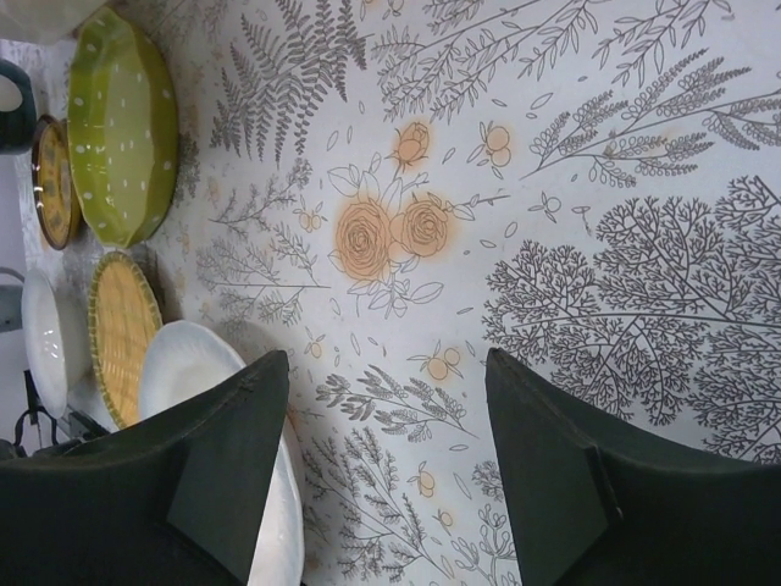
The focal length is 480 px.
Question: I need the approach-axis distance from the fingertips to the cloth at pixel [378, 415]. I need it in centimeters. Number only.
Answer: 3.7

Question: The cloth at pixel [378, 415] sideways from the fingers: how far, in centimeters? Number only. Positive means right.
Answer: -0.5

